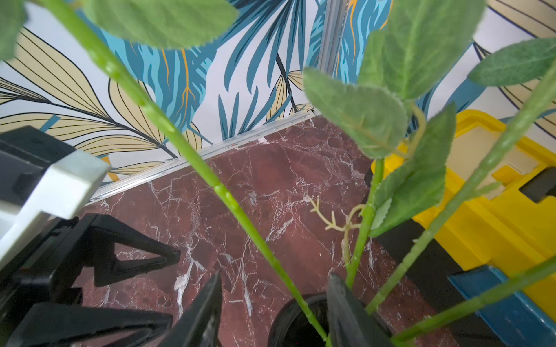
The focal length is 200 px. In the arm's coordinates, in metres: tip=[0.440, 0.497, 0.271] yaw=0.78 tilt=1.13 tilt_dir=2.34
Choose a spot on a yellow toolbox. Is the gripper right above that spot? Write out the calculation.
Yellow toolbox: pixel (499, 232)
Where the gripper would land: (270, 316)
Offset right in the picture ≈ 0.206 m
Offset up in the picture ≈ 0.051 m
Picture right, in the arm's axes = (cos(yaw), sin(yaw)) = (cos(0.78), sin(0.78)) = (0.711, 0.703)
Picture up, in the arm's axes = (-sin(yaw), cos(yaw)) = (-0.703, 0.711)
Move = offset right * picture right + offset up * picture up = 0.206 * (0.711, 0.703) + 0.051 * (-0.703, 0.711) = (0.111, 0.181) m
New position = tip + move = (0.440, 0.497) + (0.111, 0.181) = (0.551, 0.678) m
Length of the move = sqrt(0.111^2 + 0.181^2) = 0.212 m
Lined up (within 0.02 m)? 0.212 >= 0.02, so no
